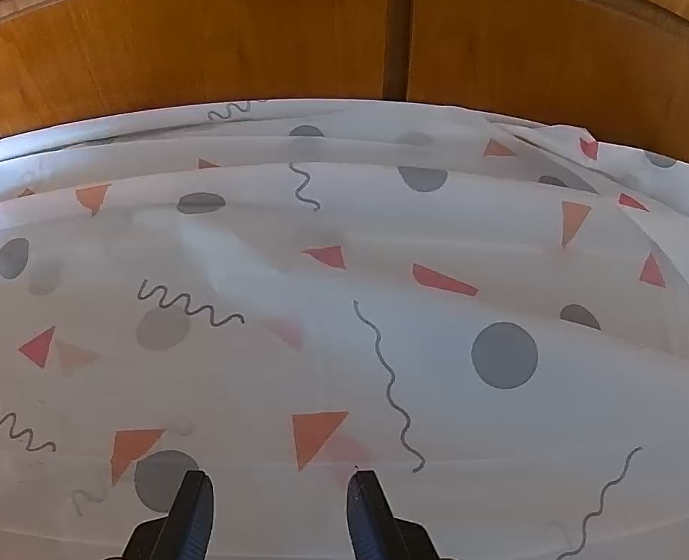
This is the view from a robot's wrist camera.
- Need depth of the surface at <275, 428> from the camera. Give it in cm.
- Approx. 19.4 centimeters
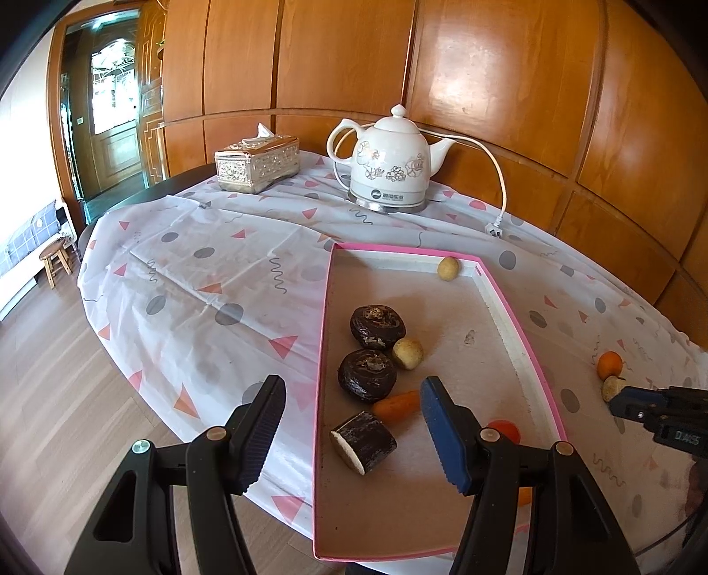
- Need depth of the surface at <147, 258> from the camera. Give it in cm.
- Approx. 31.0 centimeters
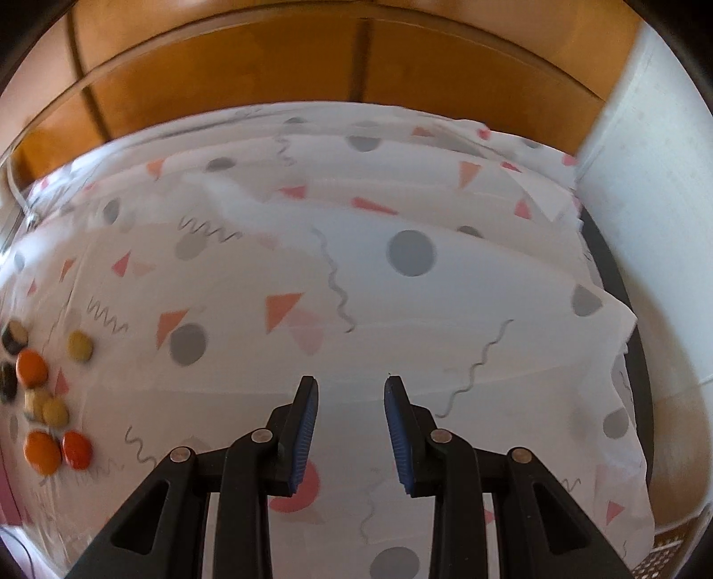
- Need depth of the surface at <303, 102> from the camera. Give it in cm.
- Approx. 25.7 centimeters
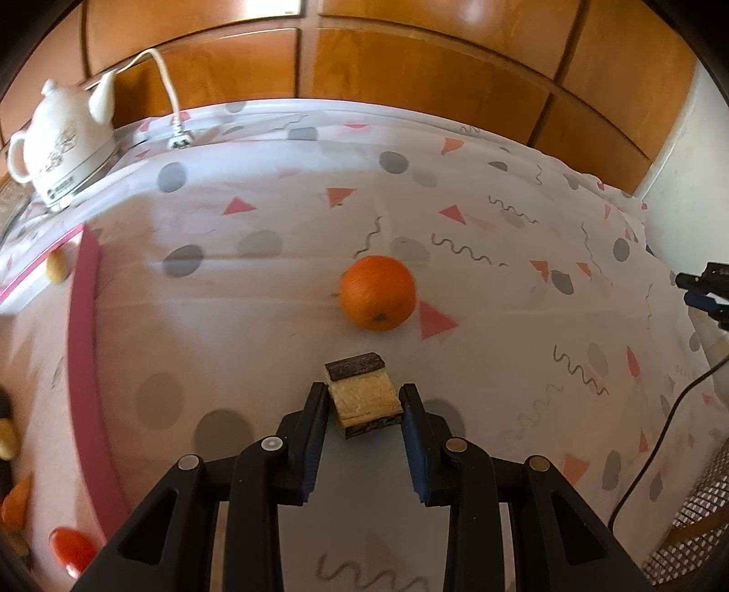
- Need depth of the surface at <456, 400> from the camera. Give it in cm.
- Approx. 13.6 centimeters
